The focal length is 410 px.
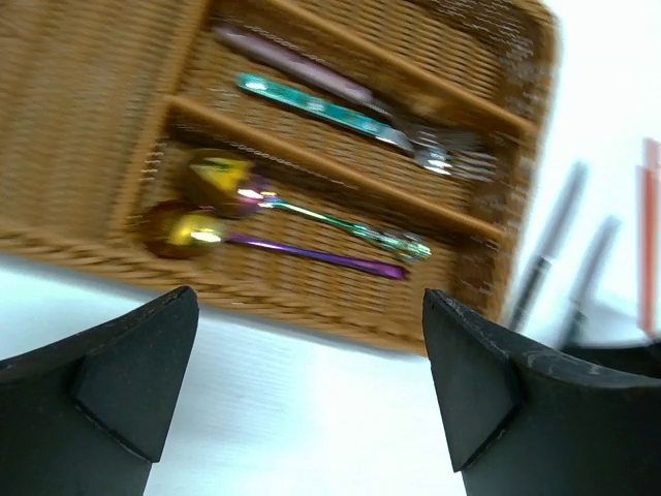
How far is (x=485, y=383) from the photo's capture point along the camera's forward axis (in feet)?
0.298

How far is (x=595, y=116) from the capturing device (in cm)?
43.2

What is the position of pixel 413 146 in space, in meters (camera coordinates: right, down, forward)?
(0.075, -0.088, 0.336)

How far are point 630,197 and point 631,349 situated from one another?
0.196 meters

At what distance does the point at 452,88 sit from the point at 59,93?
0.861 feet

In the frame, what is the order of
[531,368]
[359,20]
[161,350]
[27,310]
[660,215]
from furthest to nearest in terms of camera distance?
[660,215]
[359,20]
[27,310]
[161,350]
[531,368]

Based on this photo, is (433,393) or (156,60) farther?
(433,393)

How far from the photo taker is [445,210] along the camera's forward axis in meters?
0.288

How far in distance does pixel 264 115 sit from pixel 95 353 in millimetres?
246

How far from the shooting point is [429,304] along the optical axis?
0.455 ft

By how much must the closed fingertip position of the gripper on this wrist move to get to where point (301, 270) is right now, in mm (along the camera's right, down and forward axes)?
(-11, -3, 158)

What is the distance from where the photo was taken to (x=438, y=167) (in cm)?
34.7

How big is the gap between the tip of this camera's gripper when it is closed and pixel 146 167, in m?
0.138

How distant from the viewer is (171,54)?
0.225 m

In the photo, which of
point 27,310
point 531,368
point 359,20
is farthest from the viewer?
point 359,20

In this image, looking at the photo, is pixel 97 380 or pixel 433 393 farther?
pixel 433 393

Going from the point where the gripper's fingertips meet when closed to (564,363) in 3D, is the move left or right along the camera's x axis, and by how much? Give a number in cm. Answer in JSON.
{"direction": "right", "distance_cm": 5.3}

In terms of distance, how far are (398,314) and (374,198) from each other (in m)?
0.100

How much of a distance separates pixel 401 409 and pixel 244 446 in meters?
0.134

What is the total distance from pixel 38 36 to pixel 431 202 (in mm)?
271

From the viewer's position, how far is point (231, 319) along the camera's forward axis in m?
0.296

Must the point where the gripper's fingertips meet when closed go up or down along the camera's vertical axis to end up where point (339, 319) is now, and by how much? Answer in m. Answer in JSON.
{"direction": "down", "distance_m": 0.027}

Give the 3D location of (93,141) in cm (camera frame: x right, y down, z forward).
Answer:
(-14.7, -7.1, 25.8)

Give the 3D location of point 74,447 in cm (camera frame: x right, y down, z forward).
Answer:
(-4.8, 3.8, 7.7)

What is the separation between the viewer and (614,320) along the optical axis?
1.447 ft

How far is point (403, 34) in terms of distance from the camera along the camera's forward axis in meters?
0.338

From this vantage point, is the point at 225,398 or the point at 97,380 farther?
the point at 225,398
